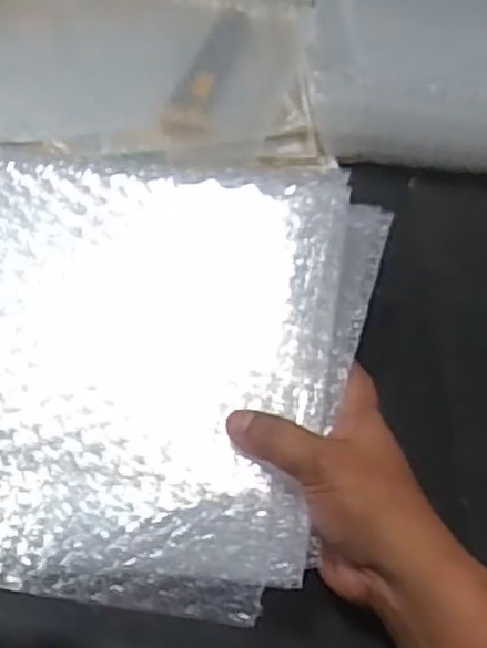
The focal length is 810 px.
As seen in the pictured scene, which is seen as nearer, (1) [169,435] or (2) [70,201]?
(1) [169,435]

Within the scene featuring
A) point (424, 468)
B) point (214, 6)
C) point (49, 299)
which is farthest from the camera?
point (214, 6)

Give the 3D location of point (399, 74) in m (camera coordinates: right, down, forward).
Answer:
(0.106, -0.168, 0.583)

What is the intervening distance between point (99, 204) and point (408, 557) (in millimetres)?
249

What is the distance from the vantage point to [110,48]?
66.1cm

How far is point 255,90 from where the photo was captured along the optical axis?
2.116ft

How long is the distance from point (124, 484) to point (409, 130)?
1.175ft

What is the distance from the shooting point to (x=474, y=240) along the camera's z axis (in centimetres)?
55.5

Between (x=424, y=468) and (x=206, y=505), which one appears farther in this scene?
(x=424, y=468)

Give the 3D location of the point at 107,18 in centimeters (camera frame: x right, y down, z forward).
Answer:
(-11.0, -24.2, 68.2)

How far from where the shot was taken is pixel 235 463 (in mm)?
380

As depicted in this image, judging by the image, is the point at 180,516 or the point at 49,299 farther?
the point at 49,299

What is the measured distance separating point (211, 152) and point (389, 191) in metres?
0.137

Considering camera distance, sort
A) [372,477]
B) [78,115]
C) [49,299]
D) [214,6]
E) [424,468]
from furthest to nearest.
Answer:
[214,6]
[78,115]
[424,468]
[49,299]
[372,477]

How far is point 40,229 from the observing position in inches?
17.50

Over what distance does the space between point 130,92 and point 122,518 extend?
0.372 metres

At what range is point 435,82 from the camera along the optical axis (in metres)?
0.586

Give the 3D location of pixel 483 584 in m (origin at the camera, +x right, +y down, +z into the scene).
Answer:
(0.099, 0.107, 0.326)

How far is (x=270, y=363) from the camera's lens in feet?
1.304

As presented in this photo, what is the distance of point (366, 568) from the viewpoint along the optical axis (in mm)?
349

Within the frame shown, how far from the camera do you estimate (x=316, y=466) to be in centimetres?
35.2

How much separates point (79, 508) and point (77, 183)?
0.183 meters

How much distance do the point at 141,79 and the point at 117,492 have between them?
1.228 feet
